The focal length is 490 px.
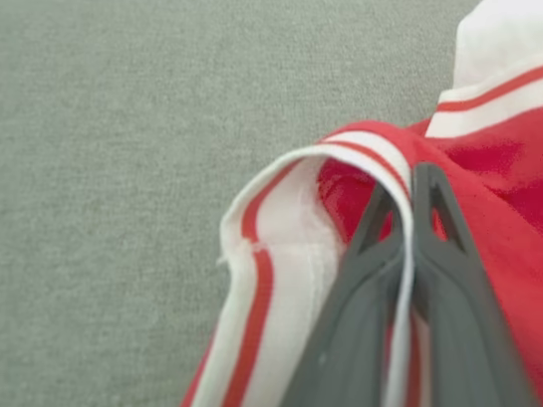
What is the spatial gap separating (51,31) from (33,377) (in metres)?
0.181

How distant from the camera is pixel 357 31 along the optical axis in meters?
0.254

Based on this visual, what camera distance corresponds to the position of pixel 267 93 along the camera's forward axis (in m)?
0.219

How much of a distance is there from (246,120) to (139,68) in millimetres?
64

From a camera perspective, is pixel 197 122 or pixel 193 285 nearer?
pixel 193 285

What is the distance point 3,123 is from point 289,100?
4.35 inches

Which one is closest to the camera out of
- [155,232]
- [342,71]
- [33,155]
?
[155,232]

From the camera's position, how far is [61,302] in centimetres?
16.3

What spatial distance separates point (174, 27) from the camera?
10.33 inches

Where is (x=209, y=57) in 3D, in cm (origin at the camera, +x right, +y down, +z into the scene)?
(-2.9, -7.0, 24.1)

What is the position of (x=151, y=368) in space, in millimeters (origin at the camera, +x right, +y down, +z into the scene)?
(-31, 45, 148)

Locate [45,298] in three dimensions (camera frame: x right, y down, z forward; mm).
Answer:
(-65, 27, 164)

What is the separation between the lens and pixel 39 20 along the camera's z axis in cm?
27.3

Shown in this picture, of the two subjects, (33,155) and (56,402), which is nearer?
(56,402)

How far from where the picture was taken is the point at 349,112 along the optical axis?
0.206m

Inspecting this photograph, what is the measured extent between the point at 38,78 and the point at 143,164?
0.078m

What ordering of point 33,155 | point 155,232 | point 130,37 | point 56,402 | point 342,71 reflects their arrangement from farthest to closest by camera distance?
point 130,37
point 342,71
point 33,155
point 155,232
point 56,402

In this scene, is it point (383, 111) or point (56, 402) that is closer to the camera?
point (56, 402)

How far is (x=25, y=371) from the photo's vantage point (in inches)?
5.97

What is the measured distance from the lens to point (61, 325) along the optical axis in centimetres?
15.8

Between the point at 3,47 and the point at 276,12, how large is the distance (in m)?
0.131

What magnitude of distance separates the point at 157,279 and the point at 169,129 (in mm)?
68

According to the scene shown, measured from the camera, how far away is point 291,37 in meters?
0.251
